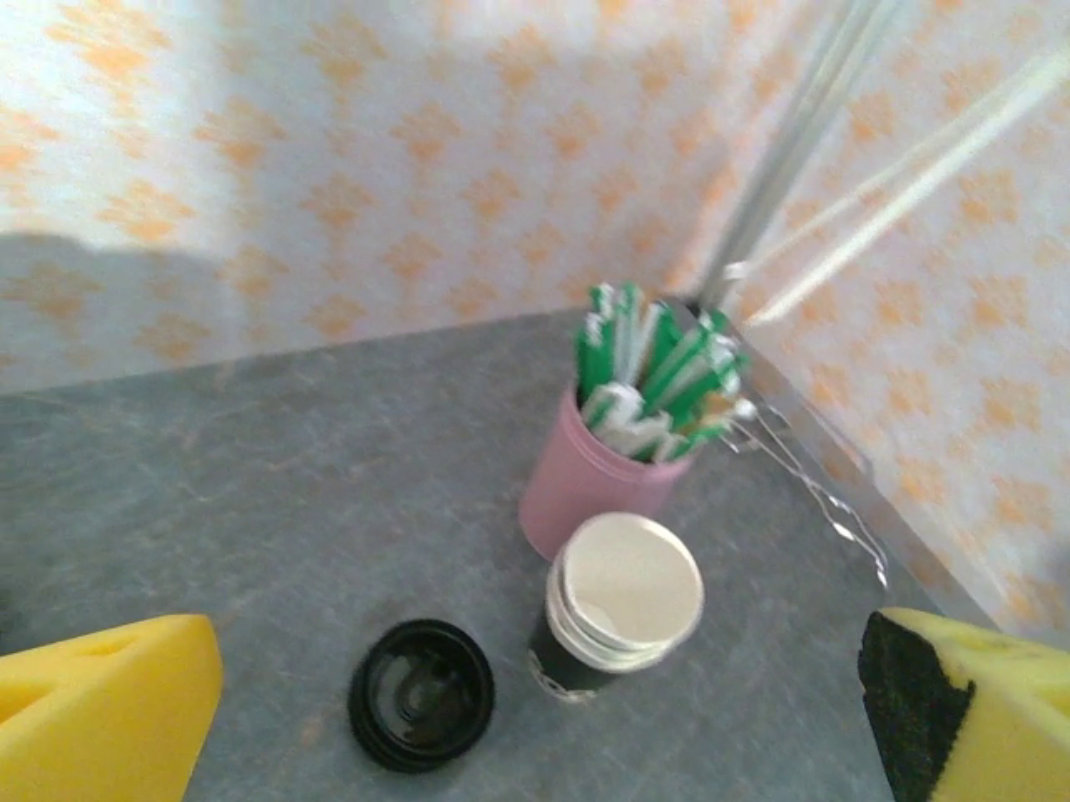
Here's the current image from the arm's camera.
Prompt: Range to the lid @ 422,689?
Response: approximately 0.434m

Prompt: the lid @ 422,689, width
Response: approximately 0.092m

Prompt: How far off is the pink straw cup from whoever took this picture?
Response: approximately 0.476m

